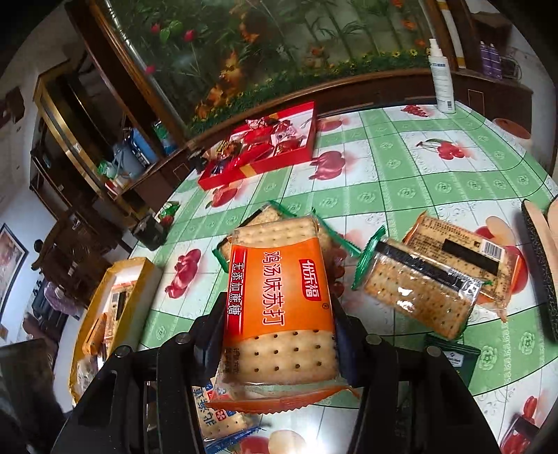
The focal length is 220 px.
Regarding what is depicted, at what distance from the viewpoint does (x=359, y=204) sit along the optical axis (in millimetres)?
242

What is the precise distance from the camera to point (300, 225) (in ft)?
0.461

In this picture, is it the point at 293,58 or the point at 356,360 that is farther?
the point at 293,58

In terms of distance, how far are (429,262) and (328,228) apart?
12.3 cm

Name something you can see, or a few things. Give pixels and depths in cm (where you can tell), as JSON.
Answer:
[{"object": "red gift box", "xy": [265, 147], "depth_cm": 41.2}, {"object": "orange cracker pack", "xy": [279, 297], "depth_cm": 10.4}, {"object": "spray bottle", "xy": [440, 80]}]

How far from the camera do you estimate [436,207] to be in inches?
7.40

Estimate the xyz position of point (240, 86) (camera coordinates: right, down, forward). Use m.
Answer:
(-0.203, -0.901, 1.003)

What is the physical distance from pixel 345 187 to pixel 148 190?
166.5 centimetres

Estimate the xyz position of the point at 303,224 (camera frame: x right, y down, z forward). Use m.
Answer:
(0.019, -0.011, 0.141)

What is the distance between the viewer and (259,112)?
106.3 cm

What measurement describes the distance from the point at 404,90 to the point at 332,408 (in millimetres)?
1284

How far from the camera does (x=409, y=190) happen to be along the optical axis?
220 mm

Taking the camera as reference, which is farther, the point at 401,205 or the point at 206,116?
the point at 206,116

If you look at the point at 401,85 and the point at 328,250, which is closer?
the point at 328,250

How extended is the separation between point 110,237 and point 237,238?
392.4 cm

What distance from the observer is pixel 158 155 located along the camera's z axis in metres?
1.383

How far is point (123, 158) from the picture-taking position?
1.315m

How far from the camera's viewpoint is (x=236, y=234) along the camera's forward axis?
0.143 m
